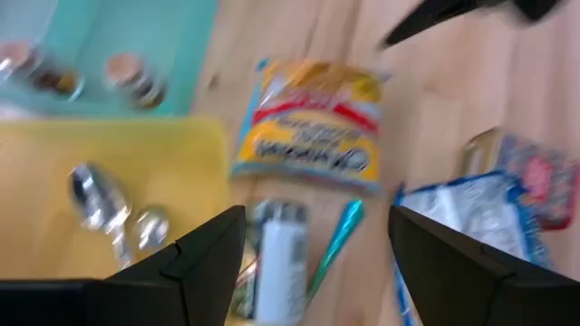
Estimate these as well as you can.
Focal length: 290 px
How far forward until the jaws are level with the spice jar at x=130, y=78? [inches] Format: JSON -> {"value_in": 5.9}
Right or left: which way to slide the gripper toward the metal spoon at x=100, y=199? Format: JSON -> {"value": "left"}
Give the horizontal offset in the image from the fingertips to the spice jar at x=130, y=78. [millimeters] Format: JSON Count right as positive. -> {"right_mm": -143}
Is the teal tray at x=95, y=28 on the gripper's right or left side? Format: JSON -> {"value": "left"}
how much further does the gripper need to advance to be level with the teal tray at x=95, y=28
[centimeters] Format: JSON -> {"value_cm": 24.6}
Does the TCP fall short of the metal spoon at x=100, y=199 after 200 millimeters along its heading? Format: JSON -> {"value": false}
